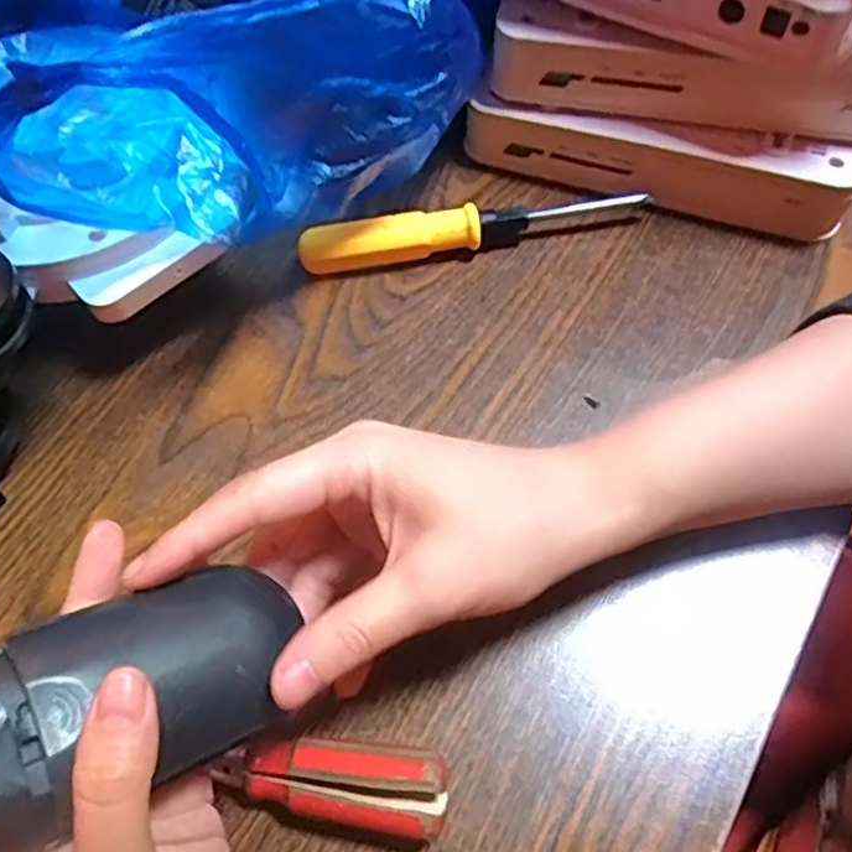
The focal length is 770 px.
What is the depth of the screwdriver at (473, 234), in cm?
34.8
